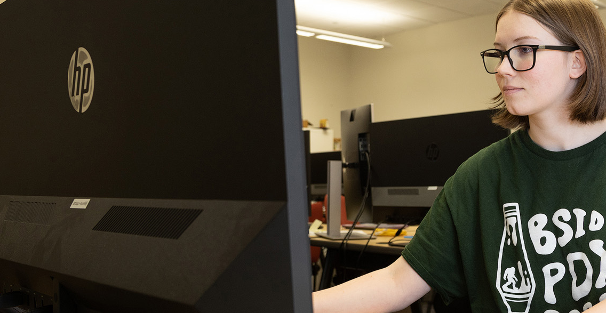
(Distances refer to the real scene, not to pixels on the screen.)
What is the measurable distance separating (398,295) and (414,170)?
4.20 ft

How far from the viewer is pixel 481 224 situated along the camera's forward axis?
3.81ft

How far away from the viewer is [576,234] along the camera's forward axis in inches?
41.2

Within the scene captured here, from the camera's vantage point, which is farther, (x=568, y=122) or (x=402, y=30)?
(x=402, y=30)

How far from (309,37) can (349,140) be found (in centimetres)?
557

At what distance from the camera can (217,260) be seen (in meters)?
0.45

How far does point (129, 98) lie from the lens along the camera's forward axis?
0.57m

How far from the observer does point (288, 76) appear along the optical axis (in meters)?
0.41

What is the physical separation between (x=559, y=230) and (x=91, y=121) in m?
0.79

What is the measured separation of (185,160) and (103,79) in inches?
6.1

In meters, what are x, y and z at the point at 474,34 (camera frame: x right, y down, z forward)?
(2.06, -1.47, 7.57)

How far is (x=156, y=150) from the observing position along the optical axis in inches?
21.3

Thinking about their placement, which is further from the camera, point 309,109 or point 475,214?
point 309,109

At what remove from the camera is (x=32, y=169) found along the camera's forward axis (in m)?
0.76

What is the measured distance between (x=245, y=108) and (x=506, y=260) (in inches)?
32.2

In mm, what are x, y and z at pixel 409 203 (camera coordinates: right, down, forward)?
(403, 178, 2396)

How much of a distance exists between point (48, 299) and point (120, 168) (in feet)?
0.73

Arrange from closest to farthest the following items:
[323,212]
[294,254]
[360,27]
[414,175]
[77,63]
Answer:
[294,254] < [77,63] < [414,175] < [323,212] < [360,27]

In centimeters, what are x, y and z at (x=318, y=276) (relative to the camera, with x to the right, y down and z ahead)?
(9, 68, 366)

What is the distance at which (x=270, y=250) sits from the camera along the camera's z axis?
0.42 meters

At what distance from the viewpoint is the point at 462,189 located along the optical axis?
123cm

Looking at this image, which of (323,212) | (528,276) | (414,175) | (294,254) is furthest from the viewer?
(323,212)

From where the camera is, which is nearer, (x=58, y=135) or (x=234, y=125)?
(x=234, y=125)
